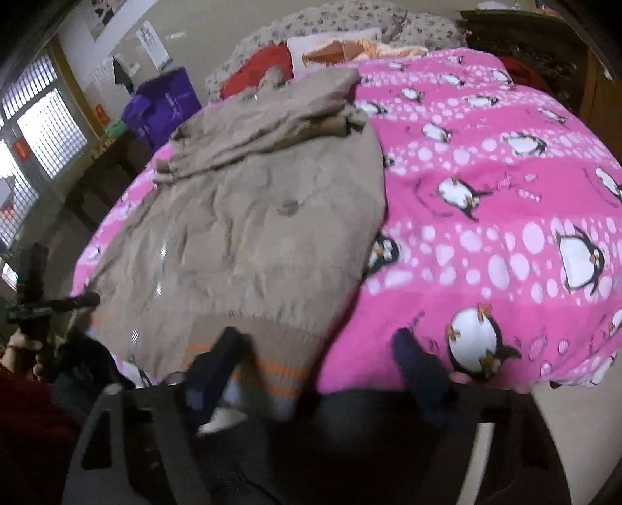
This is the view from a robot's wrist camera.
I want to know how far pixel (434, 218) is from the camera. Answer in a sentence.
The range from the camera to pixel (434, 218) is 6.4 in.
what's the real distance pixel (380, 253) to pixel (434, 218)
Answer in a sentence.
Going straight from pixel (380, 253) to pixel (434, 218) covers 2.1 in.
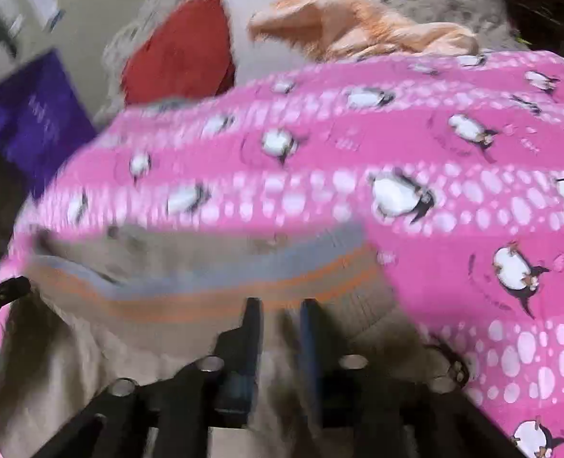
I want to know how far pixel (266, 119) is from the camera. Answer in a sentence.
The range from the camera to pixel (266, 119) is 12.6 in.
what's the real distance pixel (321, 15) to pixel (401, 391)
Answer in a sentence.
Going straight from pixel (321, 15) to pixel (401, 391) covers 22.6 in.
